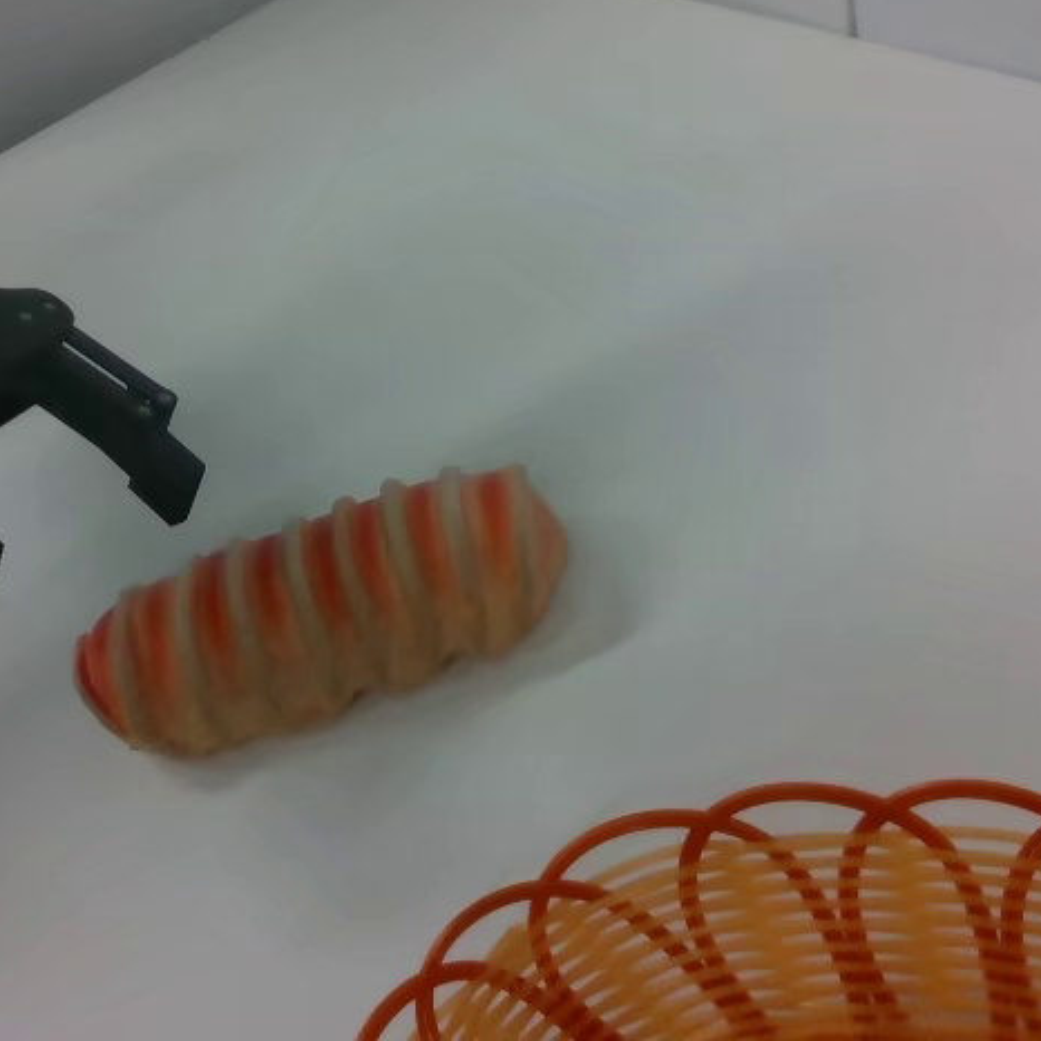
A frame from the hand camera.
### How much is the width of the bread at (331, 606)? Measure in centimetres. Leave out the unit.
5.3

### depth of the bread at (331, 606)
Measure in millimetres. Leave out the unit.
381

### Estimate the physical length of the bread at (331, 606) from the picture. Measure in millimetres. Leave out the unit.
143

